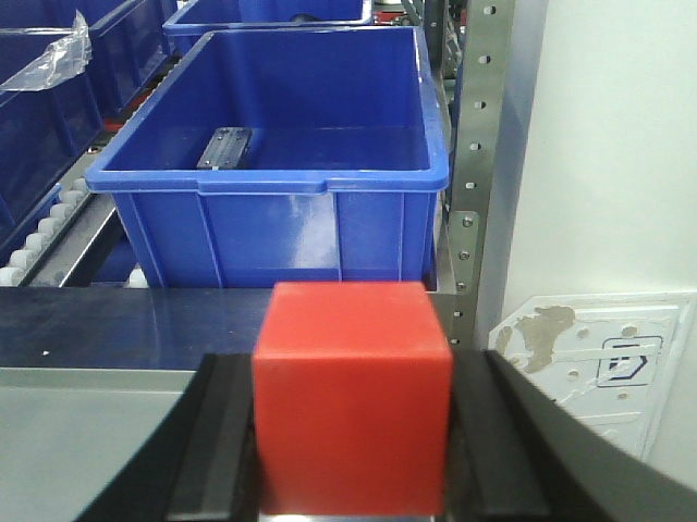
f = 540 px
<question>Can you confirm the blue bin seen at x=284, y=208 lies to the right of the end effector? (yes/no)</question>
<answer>no</answer>
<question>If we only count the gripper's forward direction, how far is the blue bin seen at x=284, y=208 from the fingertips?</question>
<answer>39.0 centimetres</answer>
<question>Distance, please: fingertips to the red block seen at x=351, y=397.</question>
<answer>3.3 centimetres</answer>
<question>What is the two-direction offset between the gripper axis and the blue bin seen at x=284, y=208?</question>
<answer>5.6 centimetres to the left; 8.2 centimetres down</answer>
